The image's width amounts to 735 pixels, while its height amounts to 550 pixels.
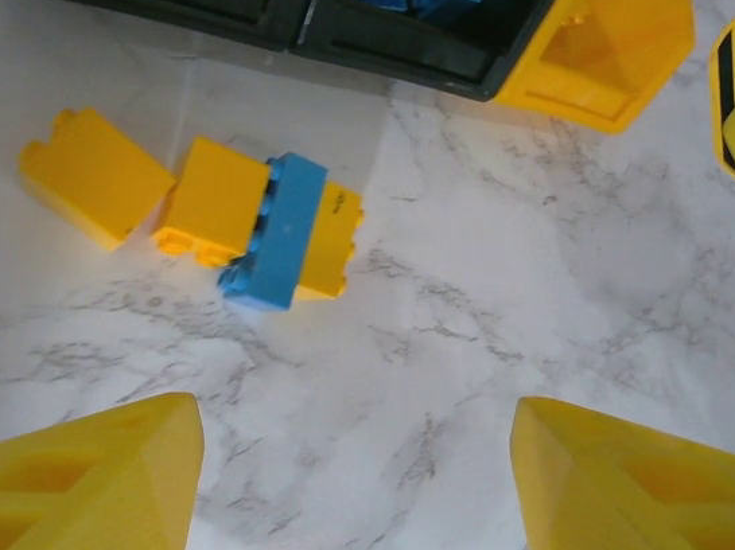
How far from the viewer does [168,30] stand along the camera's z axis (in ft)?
0.729

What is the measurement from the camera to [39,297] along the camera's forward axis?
191 millimetres

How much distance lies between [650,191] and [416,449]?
0.950ft

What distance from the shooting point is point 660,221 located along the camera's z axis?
424 millimetres

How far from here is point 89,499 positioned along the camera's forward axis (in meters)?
0.060

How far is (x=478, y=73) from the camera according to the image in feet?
0.891

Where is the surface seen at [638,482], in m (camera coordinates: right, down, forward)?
(0.037, 0.028, 0.072)

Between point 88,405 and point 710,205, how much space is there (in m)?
0.505

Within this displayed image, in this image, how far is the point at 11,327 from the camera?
186 millimetres

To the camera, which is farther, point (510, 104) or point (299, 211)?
point (510, 104)

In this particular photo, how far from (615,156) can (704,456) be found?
0.374 meters

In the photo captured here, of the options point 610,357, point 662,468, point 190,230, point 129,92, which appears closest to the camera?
point 662,468

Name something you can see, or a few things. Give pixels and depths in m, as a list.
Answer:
- worktop [529,315]: 0.333 m

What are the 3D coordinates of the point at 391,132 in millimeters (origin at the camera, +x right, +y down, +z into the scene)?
(13, -77, 284)

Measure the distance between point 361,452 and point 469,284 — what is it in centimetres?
11.2

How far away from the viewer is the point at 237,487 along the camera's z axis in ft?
0.746

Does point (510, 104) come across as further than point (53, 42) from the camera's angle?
Yes

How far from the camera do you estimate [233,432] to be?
0.228 metres
